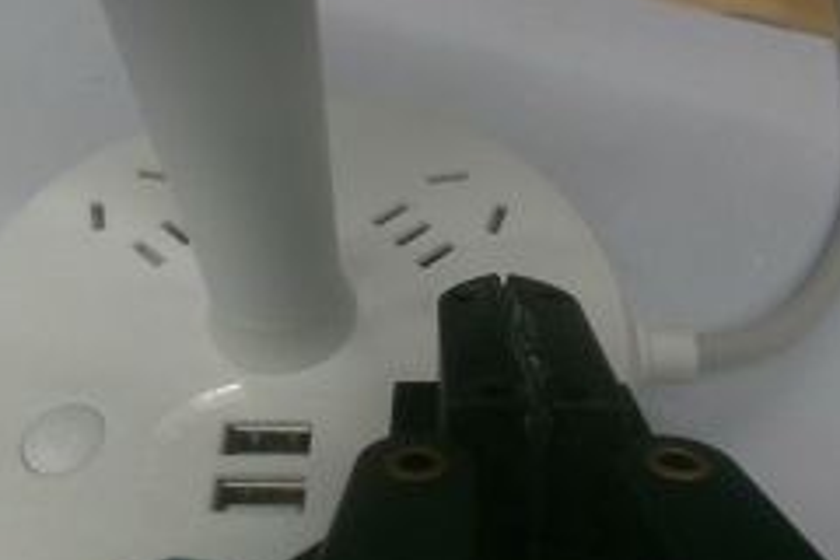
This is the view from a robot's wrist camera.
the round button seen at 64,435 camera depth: 11 centimetres
